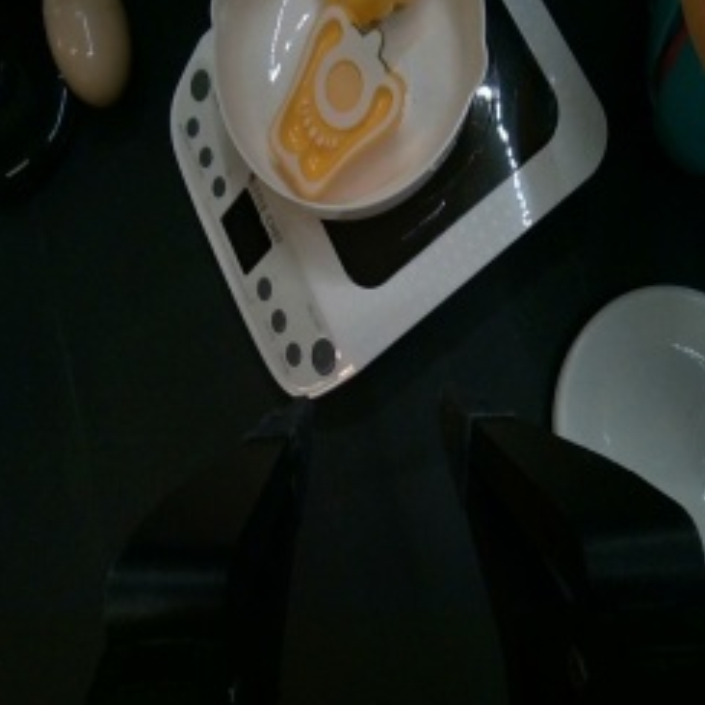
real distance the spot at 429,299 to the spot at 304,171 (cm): 7.1
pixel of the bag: not in this picture
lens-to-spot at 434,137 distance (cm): 19.7
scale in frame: yes
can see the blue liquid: no
